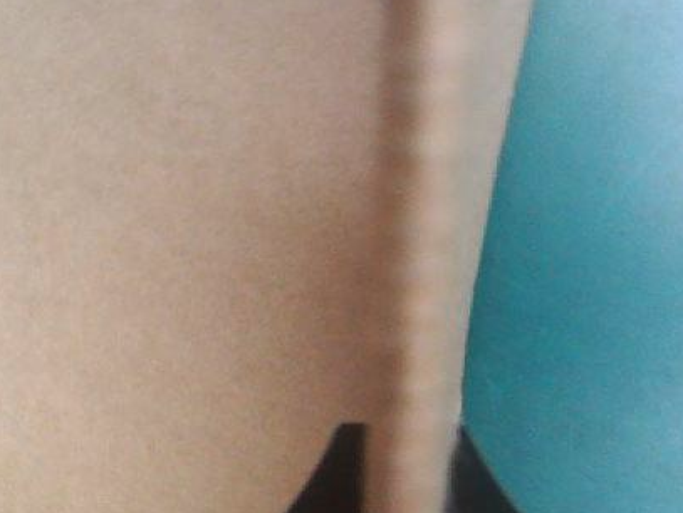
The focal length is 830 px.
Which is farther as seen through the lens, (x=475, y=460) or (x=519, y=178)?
(x=519, y=178)

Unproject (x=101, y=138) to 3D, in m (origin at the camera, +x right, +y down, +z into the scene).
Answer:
(-0.047, -0.023, 0.169)

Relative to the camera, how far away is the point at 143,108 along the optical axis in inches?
6.51

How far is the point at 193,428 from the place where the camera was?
0.178 metres

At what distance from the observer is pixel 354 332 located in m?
0.165

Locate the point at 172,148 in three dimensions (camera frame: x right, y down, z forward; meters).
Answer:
(-0.033, -0.021, 0.166)

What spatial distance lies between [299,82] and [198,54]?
0.020 metres

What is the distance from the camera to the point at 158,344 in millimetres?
175

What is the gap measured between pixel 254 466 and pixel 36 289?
5.9cm

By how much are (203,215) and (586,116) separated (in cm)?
7.6

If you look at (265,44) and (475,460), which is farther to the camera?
(265,44)

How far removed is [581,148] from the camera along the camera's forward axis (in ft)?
0.495

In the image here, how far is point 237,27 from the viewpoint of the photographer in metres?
0.157

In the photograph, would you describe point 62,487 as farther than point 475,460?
Yes

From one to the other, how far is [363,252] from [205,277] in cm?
3.3

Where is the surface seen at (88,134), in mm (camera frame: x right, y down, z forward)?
(-50, -24, 169)

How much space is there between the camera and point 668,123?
0.146 m

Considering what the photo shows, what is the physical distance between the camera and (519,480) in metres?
0.170

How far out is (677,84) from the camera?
144mm
